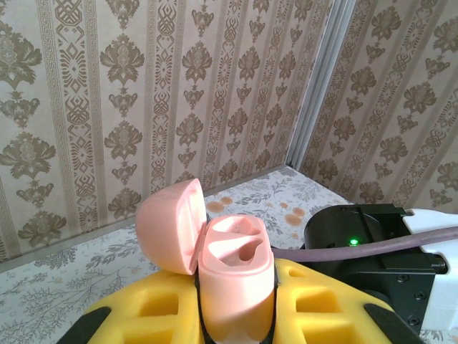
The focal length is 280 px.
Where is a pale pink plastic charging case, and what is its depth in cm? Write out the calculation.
Pixel: (230, 247)
Edges: (164, 188), (270, 321)
Apparent size = √((270 − 164)² + (321 − 188)²) = 170 px
True size ≈ 4.5 cm
Distance from the camera = focal length × true size / apparent size = 280 × 4.5 / 170 = 7.4 cm
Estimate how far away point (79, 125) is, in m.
0.423
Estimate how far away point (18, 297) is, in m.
0.379
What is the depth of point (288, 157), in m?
0.923
